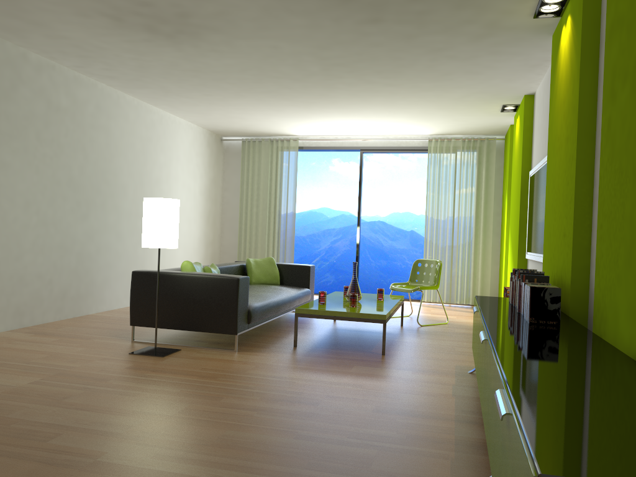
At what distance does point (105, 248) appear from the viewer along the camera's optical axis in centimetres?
647

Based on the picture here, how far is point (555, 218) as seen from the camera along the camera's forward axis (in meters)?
3.84

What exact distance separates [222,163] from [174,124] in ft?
5.61

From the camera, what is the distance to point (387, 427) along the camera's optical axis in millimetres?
2916

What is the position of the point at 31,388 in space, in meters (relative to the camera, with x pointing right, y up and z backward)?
(-1.74, -0.91, -3.34)

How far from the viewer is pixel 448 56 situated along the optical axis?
16.1ft

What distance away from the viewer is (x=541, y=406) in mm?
1424

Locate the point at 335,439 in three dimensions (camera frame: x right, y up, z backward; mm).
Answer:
(87, -988, -2707)

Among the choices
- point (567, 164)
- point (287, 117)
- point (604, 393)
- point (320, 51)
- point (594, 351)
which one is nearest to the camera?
point (604, 393)

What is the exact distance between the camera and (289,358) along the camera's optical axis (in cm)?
445

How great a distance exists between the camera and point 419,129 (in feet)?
26.9

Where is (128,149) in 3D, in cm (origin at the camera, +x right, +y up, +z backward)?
(-235, 110, -685)

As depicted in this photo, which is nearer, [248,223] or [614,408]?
[614,408]

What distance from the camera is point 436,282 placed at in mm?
6617

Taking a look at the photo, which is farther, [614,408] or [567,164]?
[567,164]

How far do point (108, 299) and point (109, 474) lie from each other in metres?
4.65

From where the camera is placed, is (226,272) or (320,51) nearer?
(320,51)

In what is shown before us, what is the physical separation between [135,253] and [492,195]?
5244 mm

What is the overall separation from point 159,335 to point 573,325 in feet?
12.0

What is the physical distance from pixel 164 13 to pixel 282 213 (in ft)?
17.1

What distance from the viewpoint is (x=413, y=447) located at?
2.64 meters

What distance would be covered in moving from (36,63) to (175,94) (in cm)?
167

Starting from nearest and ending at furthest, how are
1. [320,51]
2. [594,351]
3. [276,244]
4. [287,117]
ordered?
[594,351] < [320,51] < [287,117] < [276,244]
